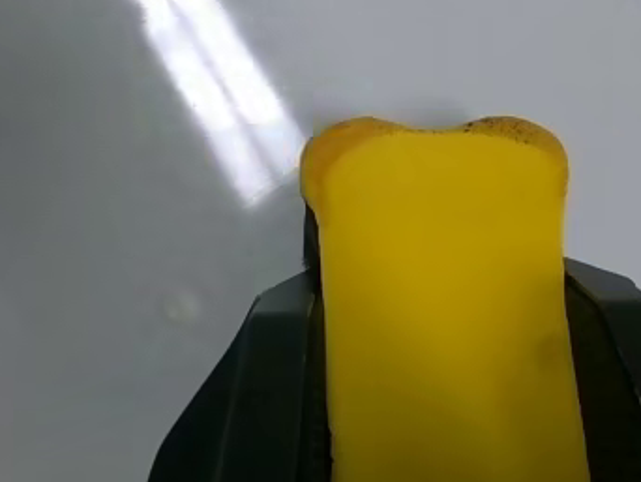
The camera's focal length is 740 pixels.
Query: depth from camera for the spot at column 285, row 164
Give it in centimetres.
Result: Approximately 11.5 cm
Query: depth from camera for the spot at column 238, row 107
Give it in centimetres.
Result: Approximately 11.5 cm
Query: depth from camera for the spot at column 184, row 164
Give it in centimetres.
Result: Approximately 11.3 cm
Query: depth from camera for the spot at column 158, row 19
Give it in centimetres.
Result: Approximately 11.6 cm
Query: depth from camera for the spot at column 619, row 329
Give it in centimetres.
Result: Approximately 7.3 cm
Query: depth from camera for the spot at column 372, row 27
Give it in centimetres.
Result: Approximately 11.8 cm
